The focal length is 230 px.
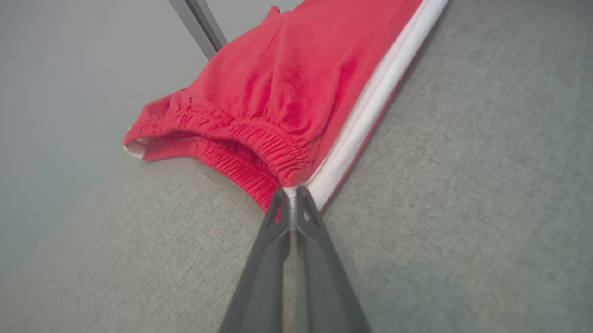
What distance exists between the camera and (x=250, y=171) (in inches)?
5.35

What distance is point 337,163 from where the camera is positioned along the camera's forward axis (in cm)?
12.1

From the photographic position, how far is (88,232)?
180mm

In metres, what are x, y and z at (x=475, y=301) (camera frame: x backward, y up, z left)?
(-0.085, -0.055, -0.070)

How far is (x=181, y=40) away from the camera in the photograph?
46.5 cm

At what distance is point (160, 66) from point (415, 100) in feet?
1.61

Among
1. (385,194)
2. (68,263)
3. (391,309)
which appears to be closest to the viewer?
(391,309)

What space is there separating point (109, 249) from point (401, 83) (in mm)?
236

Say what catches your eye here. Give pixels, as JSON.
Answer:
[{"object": "elastic band", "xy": [260, 143]}]

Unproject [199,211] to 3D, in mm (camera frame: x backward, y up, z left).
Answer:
(-149, -33, 62)

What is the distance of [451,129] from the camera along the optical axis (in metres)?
0.13

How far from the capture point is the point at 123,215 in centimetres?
17.5

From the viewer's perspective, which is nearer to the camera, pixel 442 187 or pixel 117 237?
pixel 442 187

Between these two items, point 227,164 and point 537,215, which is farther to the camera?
point 227,164

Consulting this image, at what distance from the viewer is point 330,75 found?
0.14m

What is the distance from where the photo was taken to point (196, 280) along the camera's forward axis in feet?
0.40

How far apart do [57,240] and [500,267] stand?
31.4 cm

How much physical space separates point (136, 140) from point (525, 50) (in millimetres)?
290
